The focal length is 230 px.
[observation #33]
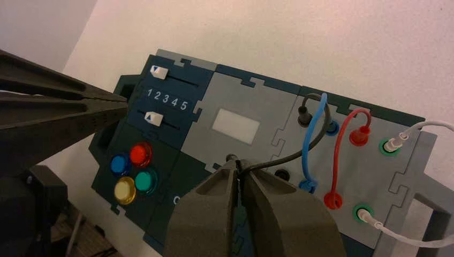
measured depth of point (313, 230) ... 69 millimetres
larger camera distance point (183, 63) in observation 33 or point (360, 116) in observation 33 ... Point (183, 63) in observation 33
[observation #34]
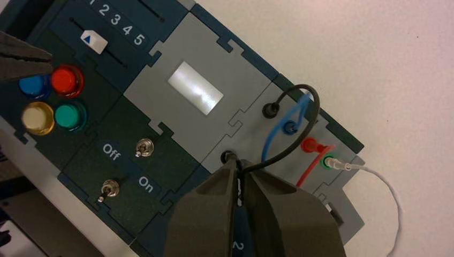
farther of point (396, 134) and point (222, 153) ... Point (396, 134)
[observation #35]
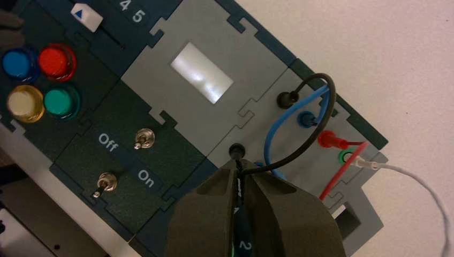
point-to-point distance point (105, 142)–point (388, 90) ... 303 millimetres
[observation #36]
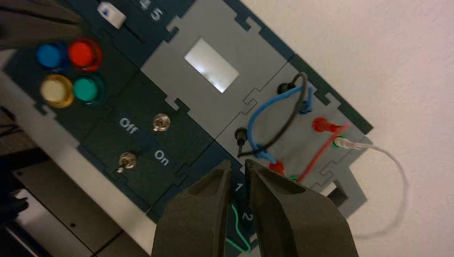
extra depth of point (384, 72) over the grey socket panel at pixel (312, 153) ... 65 millimetres
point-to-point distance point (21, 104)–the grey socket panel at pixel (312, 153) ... 403 millimetres
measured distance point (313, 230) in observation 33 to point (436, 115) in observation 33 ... 271 millimetres
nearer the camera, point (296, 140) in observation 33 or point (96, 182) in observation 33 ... Point (296, 140) in observation 33
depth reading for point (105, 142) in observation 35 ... 201 millimetres
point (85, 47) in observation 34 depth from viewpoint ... 218 millimetres
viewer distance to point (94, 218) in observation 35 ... 305 millimetres
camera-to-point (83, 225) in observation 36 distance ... 459 millimetres
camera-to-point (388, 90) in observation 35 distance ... 257 millimetres
